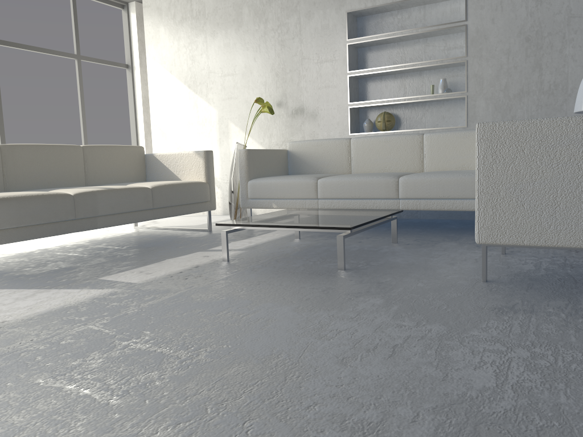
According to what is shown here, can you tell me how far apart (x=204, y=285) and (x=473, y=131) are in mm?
2329

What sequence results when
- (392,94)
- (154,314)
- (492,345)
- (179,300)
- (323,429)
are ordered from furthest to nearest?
1. (392,94)
2. (179,300)
3. (154,314)
4. (492,345)
5. (323,429)

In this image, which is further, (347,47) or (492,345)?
(347,47)

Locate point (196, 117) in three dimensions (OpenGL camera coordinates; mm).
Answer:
(-931, 987, -4930)

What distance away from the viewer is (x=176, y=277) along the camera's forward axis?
2202 millimetres

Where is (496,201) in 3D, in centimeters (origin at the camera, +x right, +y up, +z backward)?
(73, 6, -179)

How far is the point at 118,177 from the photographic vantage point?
12.1ft

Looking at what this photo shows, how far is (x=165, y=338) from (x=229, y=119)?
3.56 m

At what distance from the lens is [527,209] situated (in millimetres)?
1745

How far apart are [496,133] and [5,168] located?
268 centimetres

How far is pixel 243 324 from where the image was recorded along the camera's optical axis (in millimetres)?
1517

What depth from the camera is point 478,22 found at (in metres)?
3.60

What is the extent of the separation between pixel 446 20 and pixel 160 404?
3.76 m

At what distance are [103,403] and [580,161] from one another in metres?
1.57

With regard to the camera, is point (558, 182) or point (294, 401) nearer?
point (294, 401)

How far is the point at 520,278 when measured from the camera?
6.38ft

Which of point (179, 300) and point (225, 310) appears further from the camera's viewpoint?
point (179, 300)

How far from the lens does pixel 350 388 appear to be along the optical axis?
3.49 feet

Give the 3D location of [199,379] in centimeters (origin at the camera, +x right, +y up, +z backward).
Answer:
(-21, -36, -114)

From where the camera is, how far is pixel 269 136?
455 cm

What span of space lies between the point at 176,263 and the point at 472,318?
151 centimetres

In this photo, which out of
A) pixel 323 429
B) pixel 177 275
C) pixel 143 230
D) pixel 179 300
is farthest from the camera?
pixel 143 230

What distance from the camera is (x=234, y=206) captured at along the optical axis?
421cm
